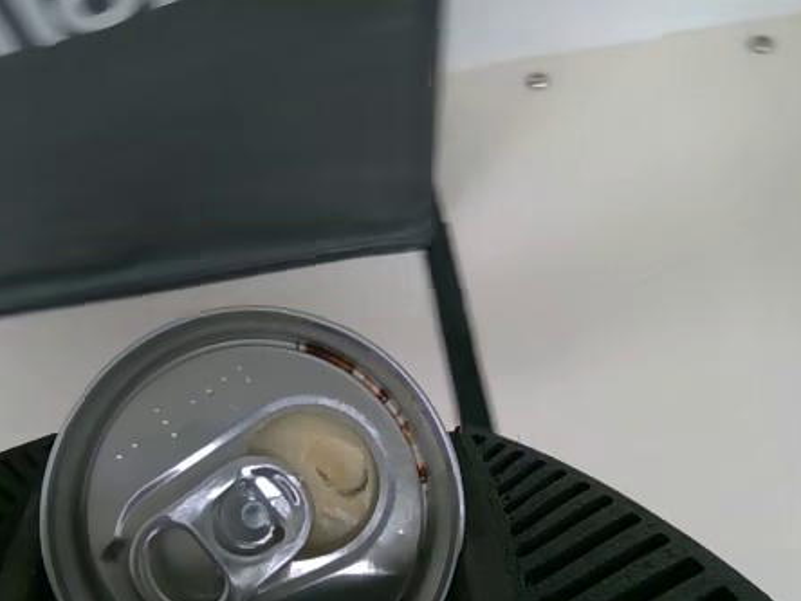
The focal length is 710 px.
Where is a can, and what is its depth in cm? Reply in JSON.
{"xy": [253, 522], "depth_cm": 9.0}
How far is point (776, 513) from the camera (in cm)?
34.7
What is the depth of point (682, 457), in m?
0.361
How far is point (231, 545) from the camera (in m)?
0.089
